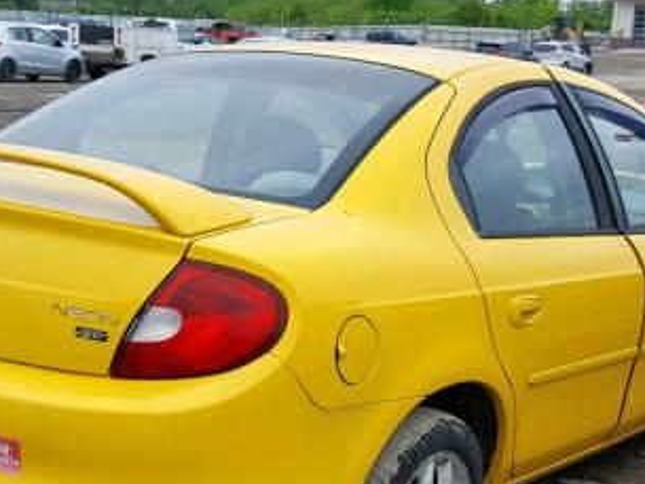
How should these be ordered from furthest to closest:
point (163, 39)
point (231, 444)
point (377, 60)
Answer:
1. point (163, 39)
2. point (377, 60)
3. point (231, 444)

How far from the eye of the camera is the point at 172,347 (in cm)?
297

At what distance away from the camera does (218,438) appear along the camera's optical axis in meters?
2.95

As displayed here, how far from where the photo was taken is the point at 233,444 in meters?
2.97

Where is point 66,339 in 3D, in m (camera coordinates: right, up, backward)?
(-0.59, -0.22, -3.03)

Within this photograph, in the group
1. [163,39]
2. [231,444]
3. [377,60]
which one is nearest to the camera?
[231,444]

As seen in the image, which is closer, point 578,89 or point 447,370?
point 447,370

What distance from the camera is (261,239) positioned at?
3.13 meters

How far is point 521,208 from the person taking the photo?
4021 mm

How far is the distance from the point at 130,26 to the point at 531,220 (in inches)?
1590

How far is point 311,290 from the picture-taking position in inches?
121

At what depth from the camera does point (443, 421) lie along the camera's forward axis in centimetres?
349

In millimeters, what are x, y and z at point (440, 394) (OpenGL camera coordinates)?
(324, -416, -3624)

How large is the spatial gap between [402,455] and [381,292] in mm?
427

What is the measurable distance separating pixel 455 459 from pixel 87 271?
1.19 metres

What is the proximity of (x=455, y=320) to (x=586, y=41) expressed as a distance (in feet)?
260

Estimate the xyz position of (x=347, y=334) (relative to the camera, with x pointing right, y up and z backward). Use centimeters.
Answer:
(6, -22, -315)

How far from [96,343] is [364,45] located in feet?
5.76

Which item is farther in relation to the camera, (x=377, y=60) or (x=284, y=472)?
(x=377, y=60)

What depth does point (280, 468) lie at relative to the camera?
3.04 meters

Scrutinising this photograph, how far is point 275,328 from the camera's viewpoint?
3012 millimetres

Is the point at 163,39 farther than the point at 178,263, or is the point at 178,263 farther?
the point at 163,39

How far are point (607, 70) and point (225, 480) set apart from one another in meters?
57.4
